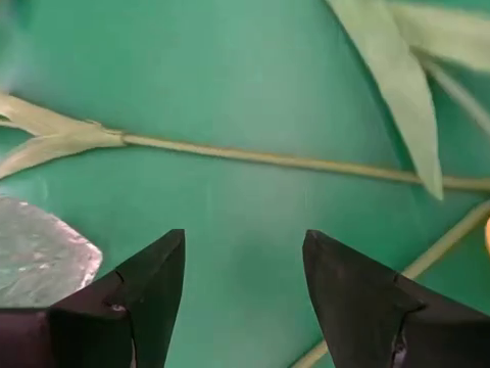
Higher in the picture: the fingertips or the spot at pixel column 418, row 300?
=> The fingertips.
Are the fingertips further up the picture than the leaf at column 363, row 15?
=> No.
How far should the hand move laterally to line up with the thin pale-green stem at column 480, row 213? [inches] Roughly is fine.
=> 3 in right.
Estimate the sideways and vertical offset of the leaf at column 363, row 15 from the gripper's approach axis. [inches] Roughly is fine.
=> 2 in right / 3 in up.
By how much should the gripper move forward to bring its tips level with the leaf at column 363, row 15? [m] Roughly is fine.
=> 0.04 m.
